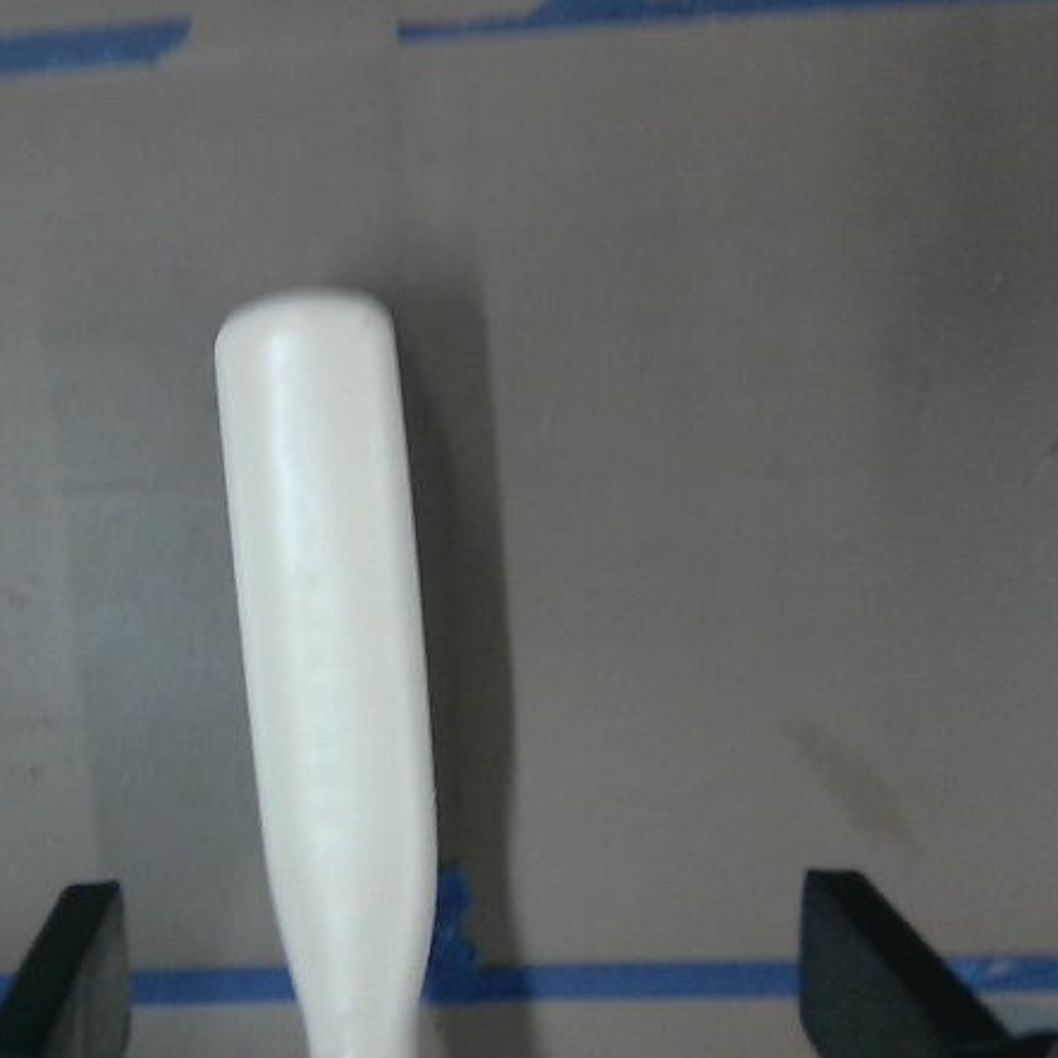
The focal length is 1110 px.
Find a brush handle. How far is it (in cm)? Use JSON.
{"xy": [311, 423], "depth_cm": 23.8}
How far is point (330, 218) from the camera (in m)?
0.281
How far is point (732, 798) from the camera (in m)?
0.285
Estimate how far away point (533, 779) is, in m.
0.288
